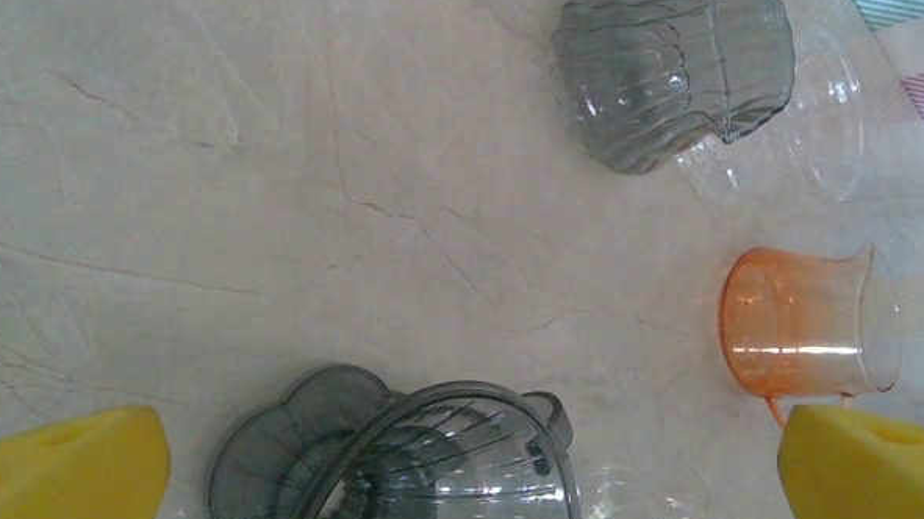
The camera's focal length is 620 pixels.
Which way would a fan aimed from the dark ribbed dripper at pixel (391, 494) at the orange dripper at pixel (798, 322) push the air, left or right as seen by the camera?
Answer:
right
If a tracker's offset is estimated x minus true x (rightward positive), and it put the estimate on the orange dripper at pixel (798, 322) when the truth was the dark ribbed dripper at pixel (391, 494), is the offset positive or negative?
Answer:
positive
